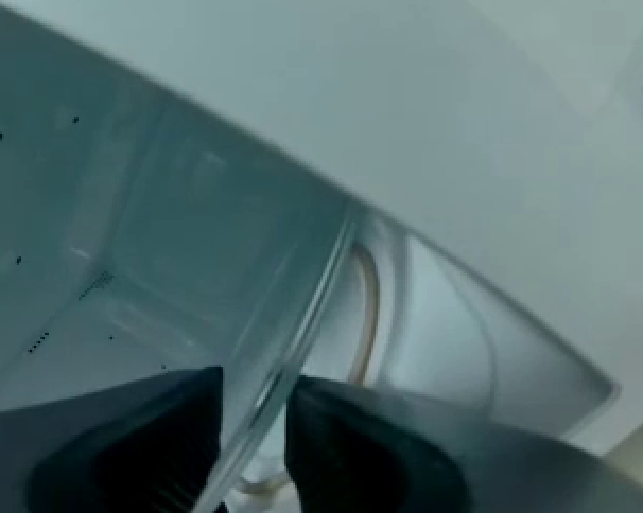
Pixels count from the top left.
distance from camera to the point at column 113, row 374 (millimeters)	251
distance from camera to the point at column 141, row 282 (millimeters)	317
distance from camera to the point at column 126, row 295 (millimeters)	308
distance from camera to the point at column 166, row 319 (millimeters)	325
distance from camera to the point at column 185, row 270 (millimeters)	308
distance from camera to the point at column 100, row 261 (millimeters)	284
